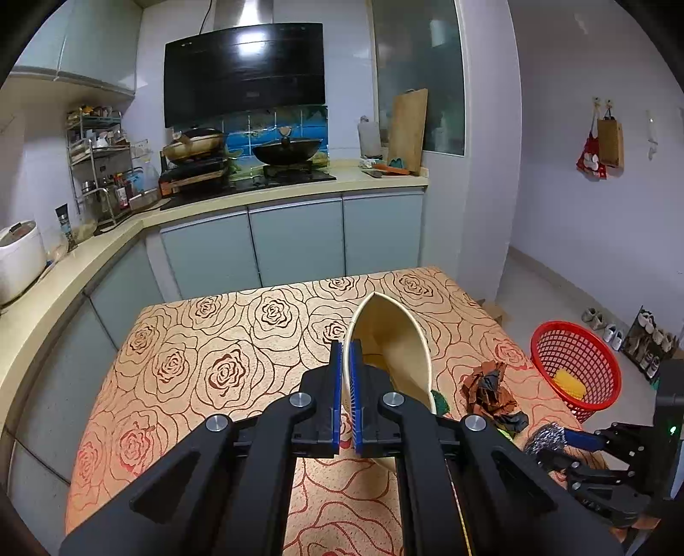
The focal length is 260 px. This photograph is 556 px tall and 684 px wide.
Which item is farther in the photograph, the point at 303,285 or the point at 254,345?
the point at 303,285

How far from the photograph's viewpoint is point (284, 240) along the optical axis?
1.00 metres

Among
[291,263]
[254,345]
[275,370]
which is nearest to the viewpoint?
[275,370]

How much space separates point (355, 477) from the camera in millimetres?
203

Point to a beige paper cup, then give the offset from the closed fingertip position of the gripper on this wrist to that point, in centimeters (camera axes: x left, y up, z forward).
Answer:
(398,342), offset (-3.2, 0.2, 1.3)

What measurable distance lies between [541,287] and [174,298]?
7.851 ft

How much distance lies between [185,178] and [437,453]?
114.2 centimetres

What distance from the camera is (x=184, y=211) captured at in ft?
2.69

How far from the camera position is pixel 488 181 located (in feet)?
2.71

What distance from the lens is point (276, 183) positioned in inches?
39.24

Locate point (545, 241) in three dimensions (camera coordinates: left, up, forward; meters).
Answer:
(-1.732, 0.364, 1.728)

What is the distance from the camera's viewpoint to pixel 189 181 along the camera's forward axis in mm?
862

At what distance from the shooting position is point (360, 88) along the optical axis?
1.23m

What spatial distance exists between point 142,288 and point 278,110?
1123 millimetres

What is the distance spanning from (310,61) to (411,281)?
1.28 metres

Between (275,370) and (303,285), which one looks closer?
(275,370)

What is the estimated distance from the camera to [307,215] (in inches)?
38.68

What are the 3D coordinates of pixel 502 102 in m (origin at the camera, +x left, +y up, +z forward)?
(-0.603, 0.681, 0.671)
